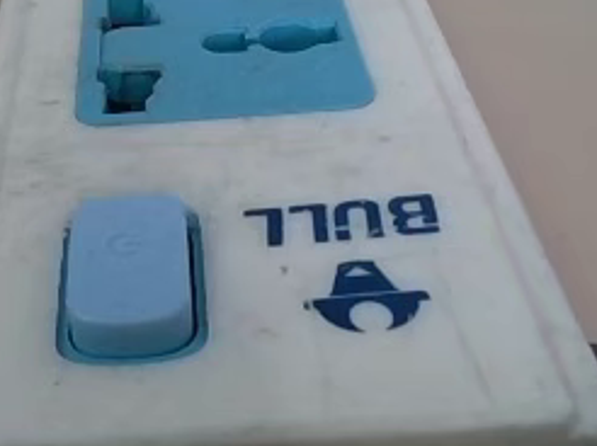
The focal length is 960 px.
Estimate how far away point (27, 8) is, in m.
0.123
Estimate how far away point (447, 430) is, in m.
0.071
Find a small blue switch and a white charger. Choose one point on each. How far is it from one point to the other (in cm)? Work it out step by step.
Small blue switch: pixel (127, 292), depth ≈ 7.7 cm
White charger: pixel (263, 376), depth ≈ 7.5 cm
Offset in the image plane ≈ 1.3 cm
Depth offset = 7.7 - 7.5 = 0.2 cm
Total distance = √(offset in the image plane² + depth offset²) = √(1.3² + 0.2²) = 1.3 cm
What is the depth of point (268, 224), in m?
0.087
